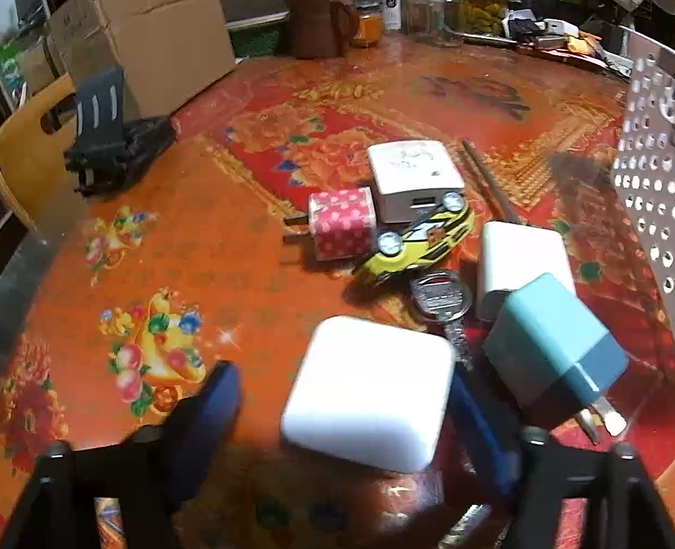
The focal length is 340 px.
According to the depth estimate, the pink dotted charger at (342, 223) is 5.9 inches from the camera.
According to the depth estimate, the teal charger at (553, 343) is 3.3 inches from the camera.
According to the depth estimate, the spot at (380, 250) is 5.3 inches from the camera.
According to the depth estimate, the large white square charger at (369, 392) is 3.8 inches from the camera.
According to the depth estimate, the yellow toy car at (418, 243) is 5.5 inches from the camera.
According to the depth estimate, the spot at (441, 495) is 4.0 inches from the camera.
